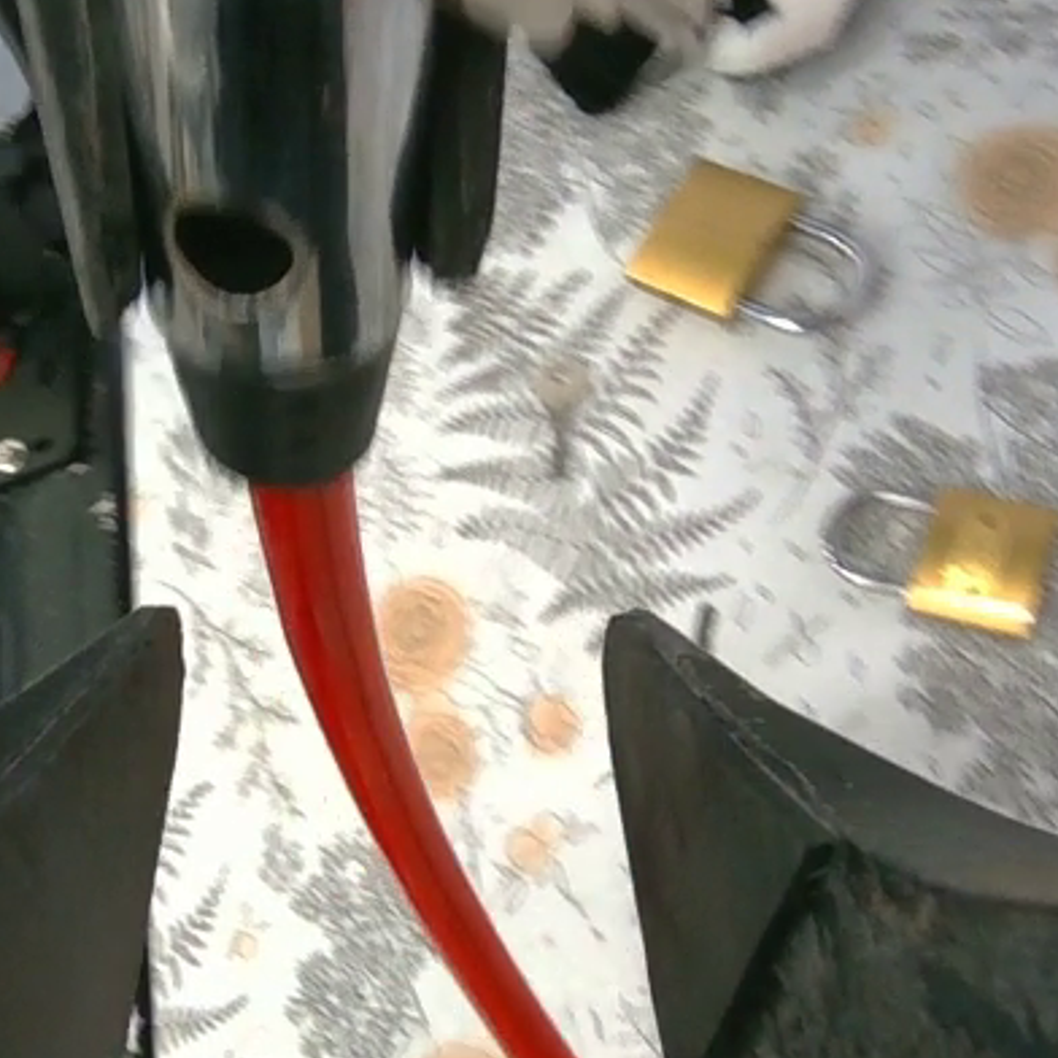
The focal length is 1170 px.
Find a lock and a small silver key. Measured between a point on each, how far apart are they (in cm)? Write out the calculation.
Lock: pixel (989, 546), depth ≈ 31.4 cm
Small silver key: pixel (560, 384), depth ≈ 40.2 cm
Offset across the image ≈ 11.6 cm
Depth offset = 40.2 - 31.4 = 8.8 cm
Distance = √(offset across the image² + depth offset²) = √(11.6² + 8.8²) = 14.6 cm
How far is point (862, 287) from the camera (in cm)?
36.6
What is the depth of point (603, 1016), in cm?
32.9
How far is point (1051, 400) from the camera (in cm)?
33.0
